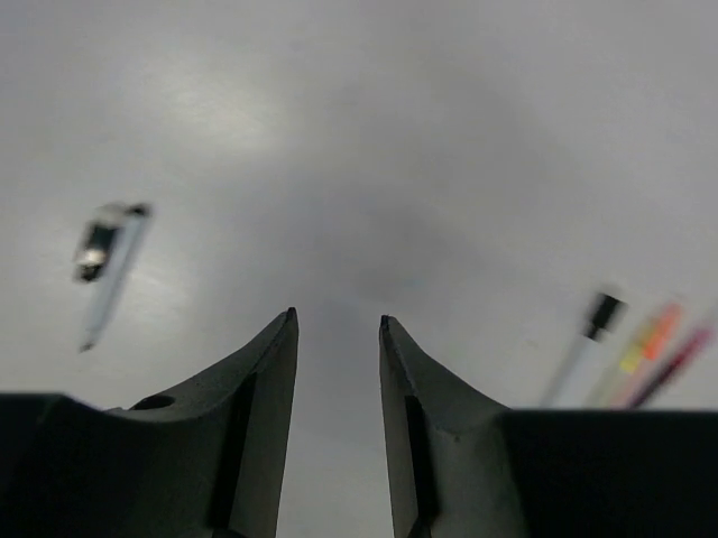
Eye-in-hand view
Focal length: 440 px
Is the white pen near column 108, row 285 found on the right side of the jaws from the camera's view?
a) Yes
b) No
b
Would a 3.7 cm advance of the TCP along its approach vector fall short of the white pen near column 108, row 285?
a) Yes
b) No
a
